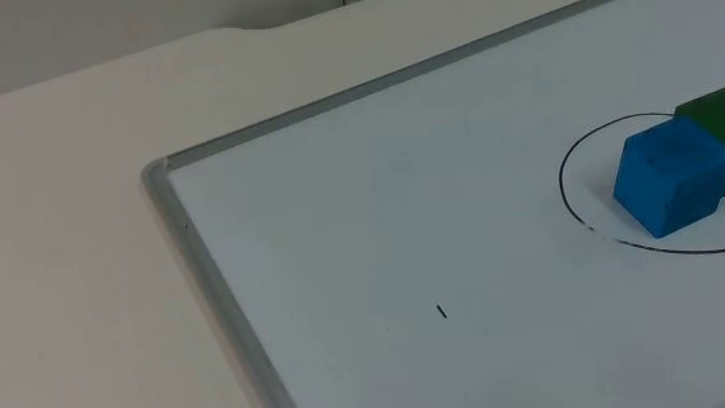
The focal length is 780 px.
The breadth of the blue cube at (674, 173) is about 75 mm.
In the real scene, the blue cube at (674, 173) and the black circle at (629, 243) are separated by 55 mm, point to point.
